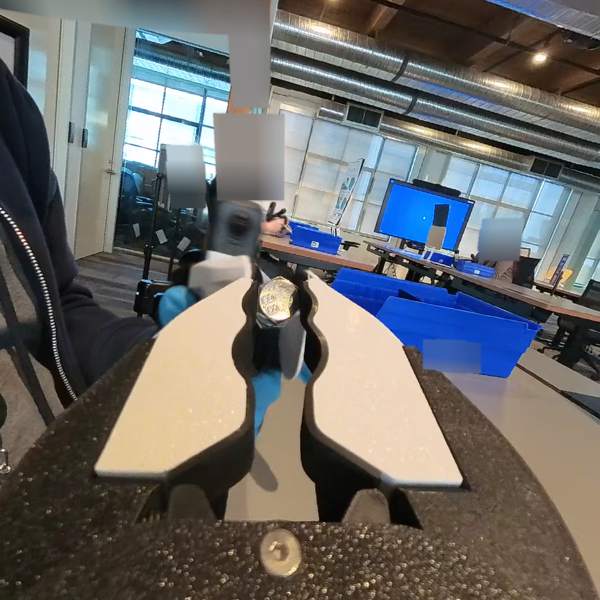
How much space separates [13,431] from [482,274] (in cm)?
370.0

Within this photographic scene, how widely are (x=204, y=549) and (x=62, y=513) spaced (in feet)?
0.08

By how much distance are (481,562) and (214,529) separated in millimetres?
40

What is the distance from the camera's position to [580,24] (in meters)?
2.58

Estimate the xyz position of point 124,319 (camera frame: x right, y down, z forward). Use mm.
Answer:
(-178, 21, 346)

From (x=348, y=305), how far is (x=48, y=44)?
132.98 inches

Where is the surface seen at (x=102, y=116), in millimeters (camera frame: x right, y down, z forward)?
(-1918, -1762, 3306)

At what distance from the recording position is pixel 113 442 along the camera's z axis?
0.07 metres

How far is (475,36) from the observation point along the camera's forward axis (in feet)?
12.89

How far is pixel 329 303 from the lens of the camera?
11.3 centimetres

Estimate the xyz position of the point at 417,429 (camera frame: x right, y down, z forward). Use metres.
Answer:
(0.024, 0.027, 0.075)

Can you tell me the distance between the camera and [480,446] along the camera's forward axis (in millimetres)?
72

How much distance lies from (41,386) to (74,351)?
0.07 metres

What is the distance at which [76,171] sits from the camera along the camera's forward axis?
9.530 feet

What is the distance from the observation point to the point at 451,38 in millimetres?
4085

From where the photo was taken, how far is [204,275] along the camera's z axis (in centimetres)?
18.6

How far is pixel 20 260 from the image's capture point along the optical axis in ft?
0.81
